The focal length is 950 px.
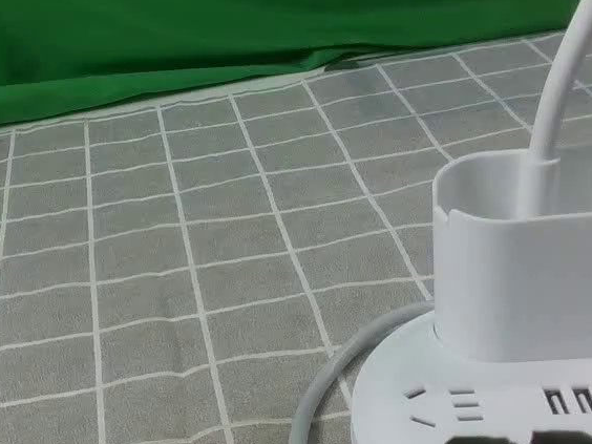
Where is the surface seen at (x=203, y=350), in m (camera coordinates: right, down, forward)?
(-0.039, 0.054, 0.395)

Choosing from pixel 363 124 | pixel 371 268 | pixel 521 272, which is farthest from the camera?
pixel 363 124

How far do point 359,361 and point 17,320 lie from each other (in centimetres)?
15.9

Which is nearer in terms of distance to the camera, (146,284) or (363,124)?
(146,284)

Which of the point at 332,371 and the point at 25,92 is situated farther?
the point at 25,92

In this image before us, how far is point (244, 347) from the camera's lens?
0.394 m

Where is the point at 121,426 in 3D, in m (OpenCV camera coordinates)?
(-0.067, 0.079, 0.356)

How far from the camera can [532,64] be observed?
618mm

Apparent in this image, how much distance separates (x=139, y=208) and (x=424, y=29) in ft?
0.833

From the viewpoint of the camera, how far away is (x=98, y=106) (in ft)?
2.060

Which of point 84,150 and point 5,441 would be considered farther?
point 84,150

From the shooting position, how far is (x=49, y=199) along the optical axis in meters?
0.521

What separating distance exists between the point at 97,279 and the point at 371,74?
0.861 feet

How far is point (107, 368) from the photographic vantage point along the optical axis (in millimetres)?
388

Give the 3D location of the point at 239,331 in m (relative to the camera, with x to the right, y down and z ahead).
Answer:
(-0.024, 0.047, 0.405)

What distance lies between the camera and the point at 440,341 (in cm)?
33.9

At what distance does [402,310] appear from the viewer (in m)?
0.394

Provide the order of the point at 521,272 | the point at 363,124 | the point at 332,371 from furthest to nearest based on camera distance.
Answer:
the point at 363,124 → the point at 332,371 → the point at 521,272

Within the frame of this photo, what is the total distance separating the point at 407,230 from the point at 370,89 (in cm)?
16.8

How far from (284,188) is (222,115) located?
10.5cm

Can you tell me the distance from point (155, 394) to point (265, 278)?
0.090 m

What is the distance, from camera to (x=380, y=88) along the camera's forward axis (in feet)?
2.003

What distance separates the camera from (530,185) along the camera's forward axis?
1.045ft
